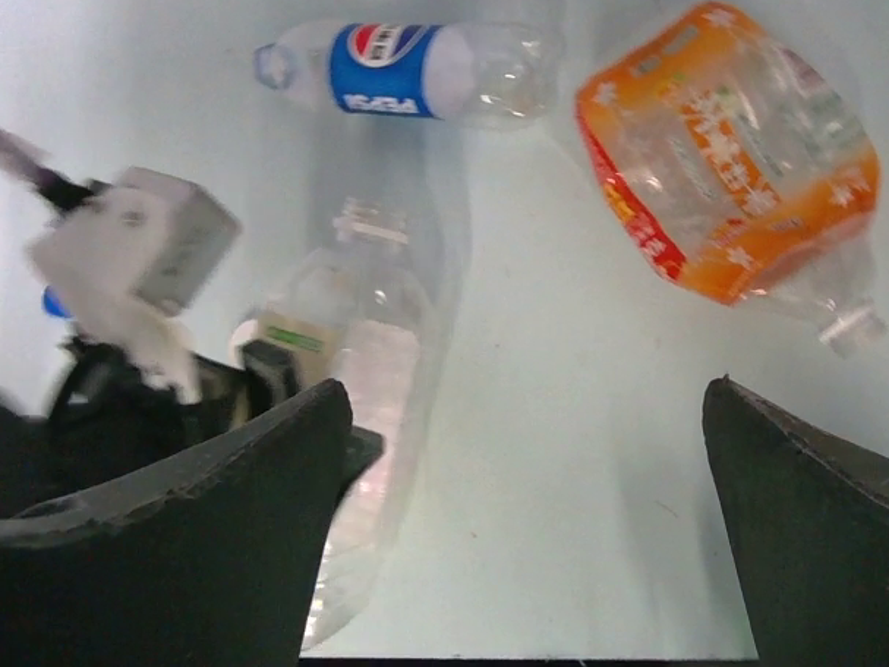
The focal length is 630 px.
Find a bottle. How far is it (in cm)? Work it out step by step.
Pixel: (467, 72)
Endpoints: (407, 115), (409, 25)
Size in pixels = √((409 − 407)² + (115 − 25)²) = 90 px
Real size ≈ 5.3 cm
Depth = focal length × real size / size in pixels = 630 × 5.3 / 90 = 37.1 cm
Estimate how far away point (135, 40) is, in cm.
53.6
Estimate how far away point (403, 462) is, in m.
0.407
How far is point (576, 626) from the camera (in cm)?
36.0
